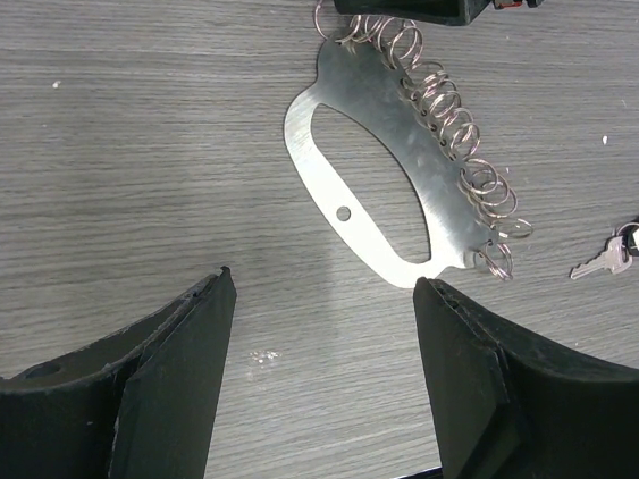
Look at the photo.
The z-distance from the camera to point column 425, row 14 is 17.4 centimetres.
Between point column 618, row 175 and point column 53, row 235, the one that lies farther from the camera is point column 618, row 175.
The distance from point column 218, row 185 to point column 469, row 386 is 15.6 centimetres.
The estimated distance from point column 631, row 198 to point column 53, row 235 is 34.2 centimetres.
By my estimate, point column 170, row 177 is 21.0 centimetres from the camera.
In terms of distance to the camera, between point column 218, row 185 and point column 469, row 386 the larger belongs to point column 218, row 185.
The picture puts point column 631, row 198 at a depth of 29.1 centimetres.
